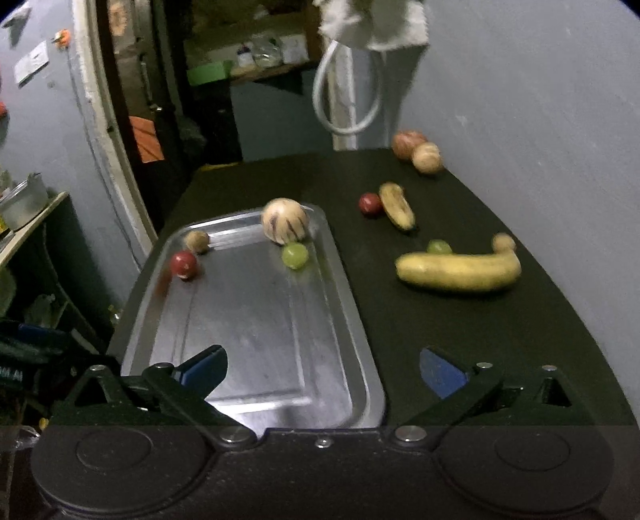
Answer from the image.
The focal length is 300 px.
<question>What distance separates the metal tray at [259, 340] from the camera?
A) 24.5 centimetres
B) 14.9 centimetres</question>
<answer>A) 24.5 centimetres</answer>
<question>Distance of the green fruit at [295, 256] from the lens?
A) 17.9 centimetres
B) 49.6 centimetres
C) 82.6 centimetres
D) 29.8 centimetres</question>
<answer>D) 29.8 centimetres</answer>
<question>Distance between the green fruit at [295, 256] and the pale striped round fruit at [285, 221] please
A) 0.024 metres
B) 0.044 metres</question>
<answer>B) 0.044 metres</answer>
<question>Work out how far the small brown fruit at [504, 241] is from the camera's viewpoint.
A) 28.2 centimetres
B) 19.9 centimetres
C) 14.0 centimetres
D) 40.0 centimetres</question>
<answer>A) 28.2 centimetres</answer>
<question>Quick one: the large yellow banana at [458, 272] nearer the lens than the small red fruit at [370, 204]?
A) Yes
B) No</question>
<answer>A) Yes</answer>
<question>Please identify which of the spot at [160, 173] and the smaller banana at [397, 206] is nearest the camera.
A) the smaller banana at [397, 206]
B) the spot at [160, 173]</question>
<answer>A) the smaller banana at [397, 206]</answer>
